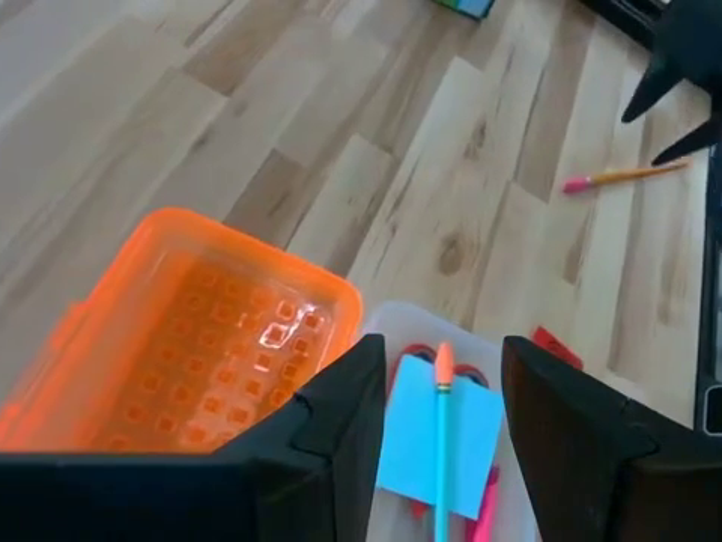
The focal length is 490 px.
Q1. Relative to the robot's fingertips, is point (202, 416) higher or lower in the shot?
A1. Lower.

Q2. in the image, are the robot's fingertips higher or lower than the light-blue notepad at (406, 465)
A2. Higher.

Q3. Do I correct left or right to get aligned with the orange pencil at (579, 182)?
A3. Right.

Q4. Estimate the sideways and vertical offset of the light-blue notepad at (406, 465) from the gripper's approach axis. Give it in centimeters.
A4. 1.1 cm to the left, 14.4 cm down.

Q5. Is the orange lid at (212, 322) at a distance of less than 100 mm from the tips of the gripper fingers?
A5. No.

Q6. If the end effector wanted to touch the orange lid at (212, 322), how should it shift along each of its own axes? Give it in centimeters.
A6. 12.8 cm to the left, 7.1 cm down, 16.8 cm forward.

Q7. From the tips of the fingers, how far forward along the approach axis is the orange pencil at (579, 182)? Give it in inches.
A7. 14.5 in.

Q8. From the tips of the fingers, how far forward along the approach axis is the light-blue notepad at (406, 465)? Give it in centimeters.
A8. 13.1 cm.

